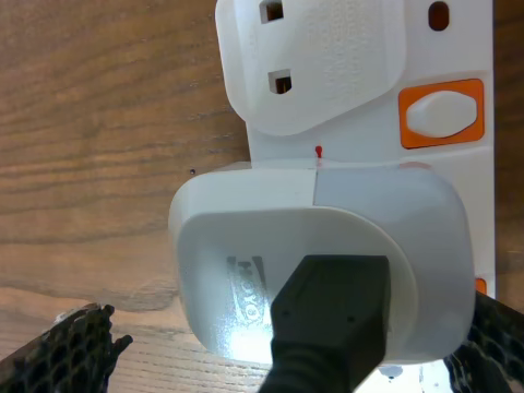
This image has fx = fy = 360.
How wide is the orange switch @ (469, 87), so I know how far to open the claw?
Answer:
2.1cm
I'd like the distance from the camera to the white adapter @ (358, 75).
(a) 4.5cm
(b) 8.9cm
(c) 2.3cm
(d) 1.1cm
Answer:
(b) 8.9cm
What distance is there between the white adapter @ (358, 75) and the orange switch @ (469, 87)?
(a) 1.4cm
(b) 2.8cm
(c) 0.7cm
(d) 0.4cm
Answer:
(b) 2.8cm
